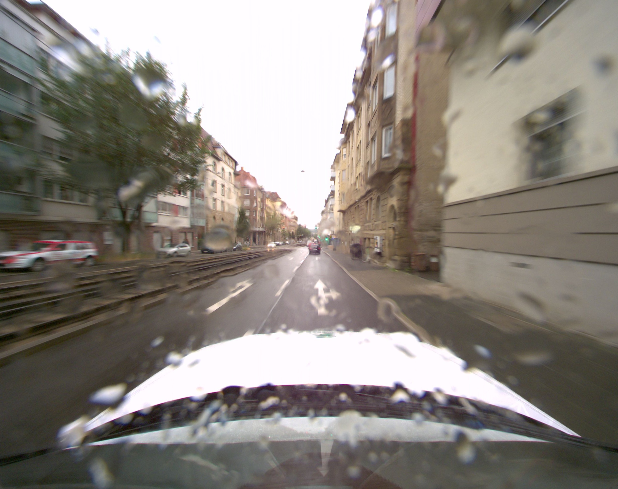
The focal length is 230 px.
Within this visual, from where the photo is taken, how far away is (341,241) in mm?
38168

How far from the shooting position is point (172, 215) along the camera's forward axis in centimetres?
2986

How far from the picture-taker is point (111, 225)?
831 inches

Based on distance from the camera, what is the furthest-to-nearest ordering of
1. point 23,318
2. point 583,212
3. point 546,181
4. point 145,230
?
1. point 145,230
2. point 23,318
3. point 546,181
4. point 583,212

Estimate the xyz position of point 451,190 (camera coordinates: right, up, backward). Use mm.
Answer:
(4276, 1600, -7140)

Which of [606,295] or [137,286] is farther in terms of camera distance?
[137,286]

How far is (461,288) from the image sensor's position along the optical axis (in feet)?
21.5

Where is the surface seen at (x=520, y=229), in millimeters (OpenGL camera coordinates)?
(4175, 263, -4659)

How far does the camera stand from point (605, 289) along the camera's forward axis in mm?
3291

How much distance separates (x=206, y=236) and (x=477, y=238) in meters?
41.0

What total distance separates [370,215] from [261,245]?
57367 mm

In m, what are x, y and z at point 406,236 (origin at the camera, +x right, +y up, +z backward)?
(4.79, 0.31, -11.90)

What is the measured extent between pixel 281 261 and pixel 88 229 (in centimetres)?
1608

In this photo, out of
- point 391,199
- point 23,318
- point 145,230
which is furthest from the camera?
point 145,230

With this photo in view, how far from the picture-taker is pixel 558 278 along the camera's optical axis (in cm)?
394

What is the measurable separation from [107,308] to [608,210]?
9.25 m

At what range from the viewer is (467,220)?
6.28 m

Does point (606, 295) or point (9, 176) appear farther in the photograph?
point (9, 176)

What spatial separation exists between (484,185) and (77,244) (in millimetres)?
19981

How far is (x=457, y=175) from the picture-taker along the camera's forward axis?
270 inches

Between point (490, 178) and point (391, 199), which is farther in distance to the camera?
point (391, 199)

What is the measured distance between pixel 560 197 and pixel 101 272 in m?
15.8

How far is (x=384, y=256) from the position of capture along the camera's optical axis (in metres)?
14.4
